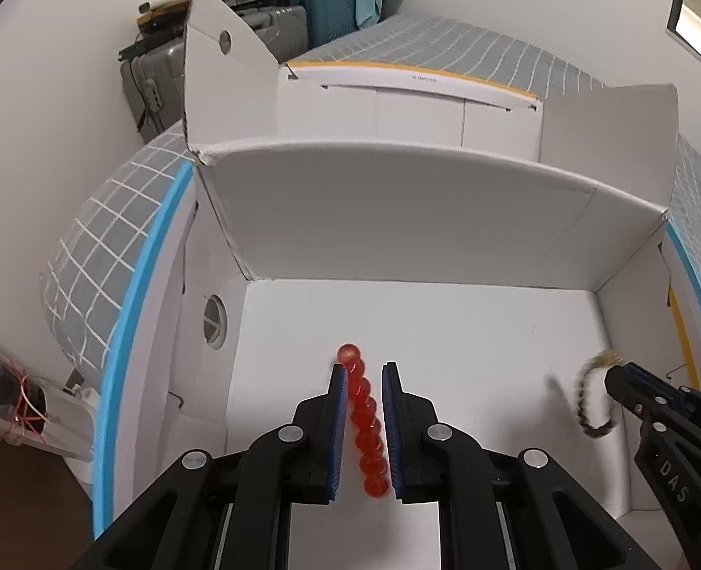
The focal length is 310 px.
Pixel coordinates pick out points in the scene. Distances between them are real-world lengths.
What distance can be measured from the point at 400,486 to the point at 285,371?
15.4 centimetres

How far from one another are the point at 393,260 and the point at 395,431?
0.15 meters

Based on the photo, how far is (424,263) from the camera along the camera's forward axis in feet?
0.73

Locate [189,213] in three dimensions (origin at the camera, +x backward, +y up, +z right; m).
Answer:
(-0.140, 0.037, -0.081)

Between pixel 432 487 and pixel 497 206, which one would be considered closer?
pixel 432 487

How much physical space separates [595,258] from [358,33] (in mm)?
888

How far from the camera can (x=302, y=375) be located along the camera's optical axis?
20.4 centimetres

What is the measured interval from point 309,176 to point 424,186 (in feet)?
0.20

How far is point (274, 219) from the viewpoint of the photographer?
18.6 cm

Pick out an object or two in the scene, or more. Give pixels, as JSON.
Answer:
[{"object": "brown bead bracelet", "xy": [591, 400]}]

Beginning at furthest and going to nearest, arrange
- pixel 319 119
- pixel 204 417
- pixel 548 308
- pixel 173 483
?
pixel 319 119
pixel 548 308
pixel 204 417
pixel 173 483

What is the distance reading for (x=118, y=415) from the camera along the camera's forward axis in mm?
80

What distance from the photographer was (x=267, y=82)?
266mm

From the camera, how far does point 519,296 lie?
0.782 ft

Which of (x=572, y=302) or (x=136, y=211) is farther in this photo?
(x=136, y=211)

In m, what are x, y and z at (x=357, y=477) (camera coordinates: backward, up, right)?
(-0.167, -0.118, 0.003)

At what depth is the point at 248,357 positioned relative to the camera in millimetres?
209

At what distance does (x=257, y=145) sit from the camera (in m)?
0.14
